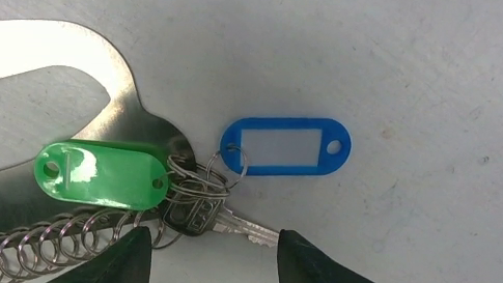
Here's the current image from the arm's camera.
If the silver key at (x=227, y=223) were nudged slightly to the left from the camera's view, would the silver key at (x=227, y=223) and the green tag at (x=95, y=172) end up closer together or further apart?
Closer together
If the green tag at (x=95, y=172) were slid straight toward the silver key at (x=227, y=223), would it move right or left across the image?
Right
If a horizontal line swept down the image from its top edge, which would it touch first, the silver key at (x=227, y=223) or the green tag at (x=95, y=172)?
The green tag
